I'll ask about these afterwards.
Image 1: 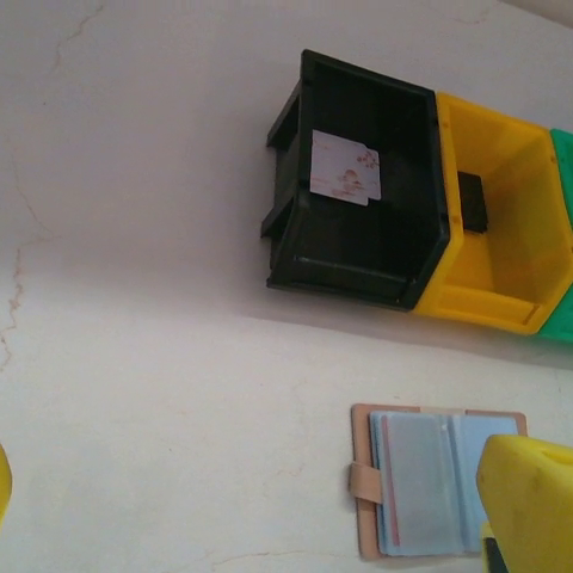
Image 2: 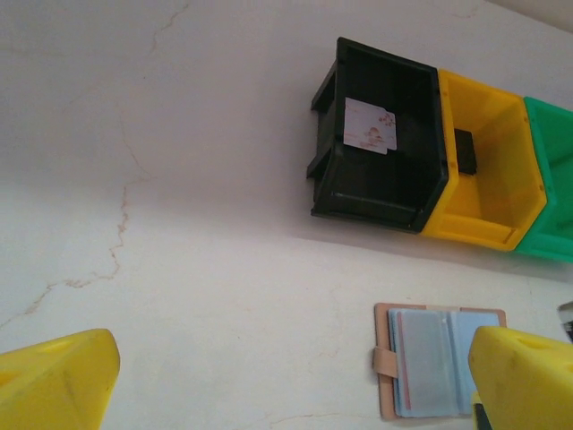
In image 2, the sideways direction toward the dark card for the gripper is right.
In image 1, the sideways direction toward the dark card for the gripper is right.
